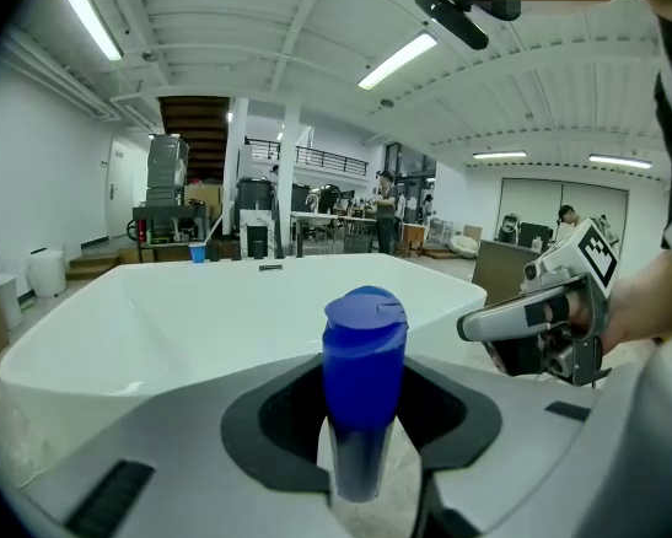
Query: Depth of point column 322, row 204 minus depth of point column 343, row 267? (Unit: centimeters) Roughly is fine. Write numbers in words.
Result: Two hundred eighty-two centimetres
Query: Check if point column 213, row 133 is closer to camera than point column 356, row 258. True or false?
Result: False
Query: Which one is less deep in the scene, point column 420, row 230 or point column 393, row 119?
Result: Point column 393, row 119
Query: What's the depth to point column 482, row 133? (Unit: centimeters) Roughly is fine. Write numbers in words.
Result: Two hundred forty-nine centimetres
